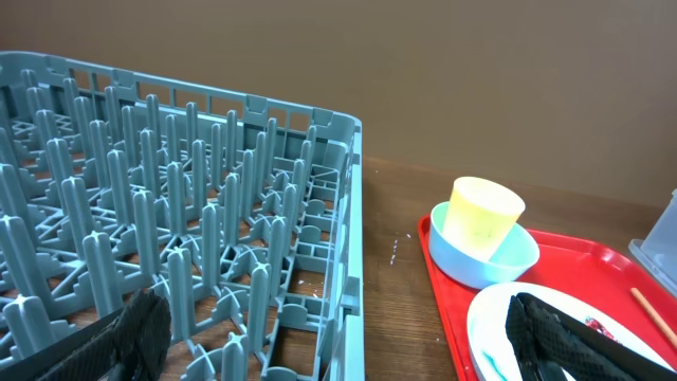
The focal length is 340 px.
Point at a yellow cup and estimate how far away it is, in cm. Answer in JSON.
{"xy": [485, 211], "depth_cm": 34.5}
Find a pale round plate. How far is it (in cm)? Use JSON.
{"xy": [494, 361], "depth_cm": 27.3}
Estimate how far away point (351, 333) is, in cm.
17.2
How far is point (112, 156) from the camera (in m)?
0.296
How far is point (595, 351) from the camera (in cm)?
6.4
